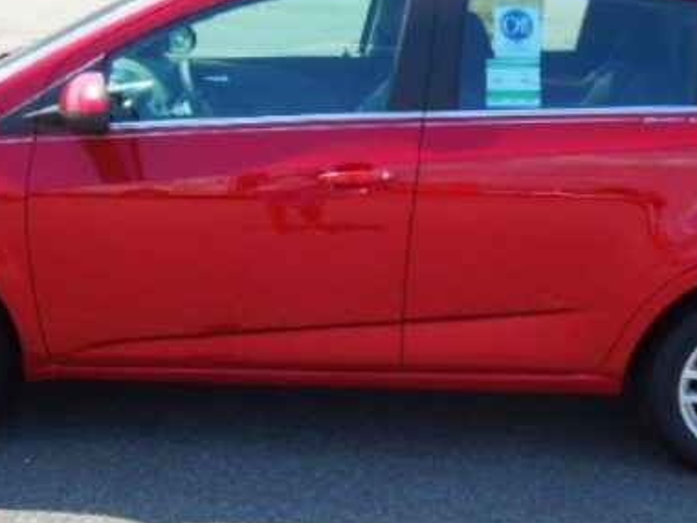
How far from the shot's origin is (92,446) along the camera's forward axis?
4.29 metres

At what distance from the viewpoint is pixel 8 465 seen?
13.5 feet

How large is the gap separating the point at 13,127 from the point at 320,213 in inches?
41.9

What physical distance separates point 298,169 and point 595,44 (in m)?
1.11

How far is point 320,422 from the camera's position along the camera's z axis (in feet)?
15.1

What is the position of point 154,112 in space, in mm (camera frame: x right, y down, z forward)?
(-657, -503, 4086)

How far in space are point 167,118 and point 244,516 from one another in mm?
1346

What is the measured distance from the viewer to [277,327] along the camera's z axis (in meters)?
4.14

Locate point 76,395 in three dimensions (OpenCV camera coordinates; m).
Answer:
(-1.08, 0.53, 4.74)

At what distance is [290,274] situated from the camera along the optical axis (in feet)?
13.3

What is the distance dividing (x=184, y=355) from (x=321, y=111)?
965 millimetres

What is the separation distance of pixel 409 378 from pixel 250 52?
1269 mm

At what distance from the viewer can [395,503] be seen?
4.00m

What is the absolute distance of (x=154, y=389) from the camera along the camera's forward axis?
4.84 metres

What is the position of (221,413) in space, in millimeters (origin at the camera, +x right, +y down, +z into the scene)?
(-493, 588, 4637)

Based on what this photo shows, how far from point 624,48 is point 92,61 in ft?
5.90

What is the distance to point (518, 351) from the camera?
418 cm

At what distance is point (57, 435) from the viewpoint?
437 centimetres
